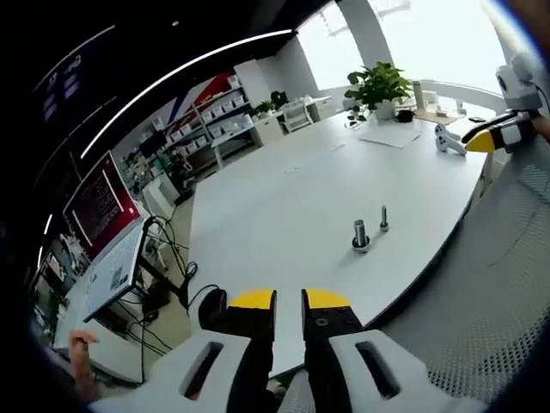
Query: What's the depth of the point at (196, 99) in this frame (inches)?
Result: 170.7
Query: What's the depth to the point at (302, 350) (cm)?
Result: 21.7
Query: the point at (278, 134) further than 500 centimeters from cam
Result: no
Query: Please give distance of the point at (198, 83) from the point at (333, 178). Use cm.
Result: 593.4
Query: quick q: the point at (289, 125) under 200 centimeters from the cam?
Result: no
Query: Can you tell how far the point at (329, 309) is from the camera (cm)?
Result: 8.3
